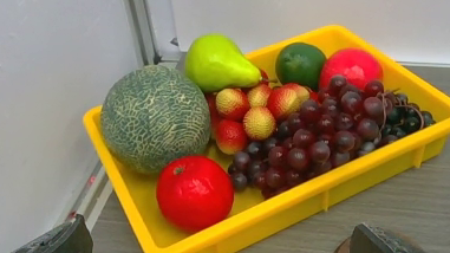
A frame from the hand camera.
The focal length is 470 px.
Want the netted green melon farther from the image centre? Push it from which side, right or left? Right
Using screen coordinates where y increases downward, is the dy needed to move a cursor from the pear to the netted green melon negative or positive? Positive
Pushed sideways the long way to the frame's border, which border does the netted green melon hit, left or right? Right
